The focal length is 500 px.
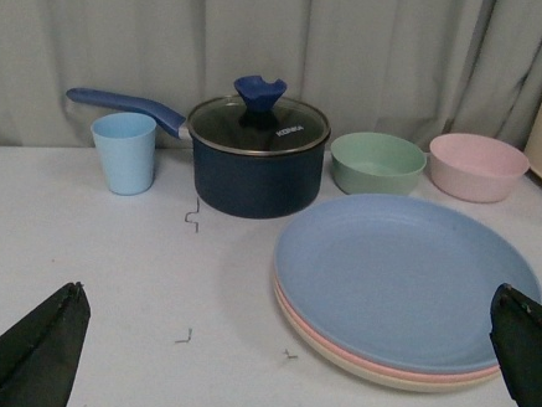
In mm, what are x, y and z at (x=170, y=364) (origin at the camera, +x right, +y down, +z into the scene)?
(-81, 129, 399)

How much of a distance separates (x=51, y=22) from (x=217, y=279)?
1.226 ft

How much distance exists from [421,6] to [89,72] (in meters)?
0.421

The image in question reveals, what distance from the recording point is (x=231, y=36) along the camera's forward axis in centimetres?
59.2

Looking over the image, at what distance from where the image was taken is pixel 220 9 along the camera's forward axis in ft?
1.866

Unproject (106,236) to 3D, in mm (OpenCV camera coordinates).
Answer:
(-180, 36, 531)

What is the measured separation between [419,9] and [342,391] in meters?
0.460

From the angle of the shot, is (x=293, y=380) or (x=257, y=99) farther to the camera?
(x=257, y=99)

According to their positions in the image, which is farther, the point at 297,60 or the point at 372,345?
the point at 297,60

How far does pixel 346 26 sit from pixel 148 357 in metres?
0.436

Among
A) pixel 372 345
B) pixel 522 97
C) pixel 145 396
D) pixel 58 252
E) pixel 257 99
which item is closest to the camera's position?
pixel 145 396

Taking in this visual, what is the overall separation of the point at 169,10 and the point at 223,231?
27.0 centimetres

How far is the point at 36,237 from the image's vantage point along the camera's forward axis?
0.522 m

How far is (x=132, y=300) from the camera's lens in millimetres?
452

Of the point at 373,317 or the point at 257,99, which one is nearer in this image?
the point at 373,317

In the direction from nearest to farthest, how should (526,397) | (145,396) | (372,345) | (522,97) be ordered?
(526,397), (145,396), (372,345), (522,97)

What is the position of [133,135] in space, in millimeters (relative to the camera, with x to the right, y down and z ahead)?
(-172, -84, 604)

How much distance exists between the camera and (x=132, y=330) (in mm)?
425

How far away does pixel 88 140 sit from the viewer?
2.228 feet

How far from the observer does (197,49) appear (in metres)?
0.605

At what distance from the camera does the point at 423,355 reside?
0.411 m

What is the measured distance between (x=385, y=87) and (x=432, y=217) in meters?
0.219

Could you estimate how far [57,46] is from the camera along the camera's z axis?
0.592 metres
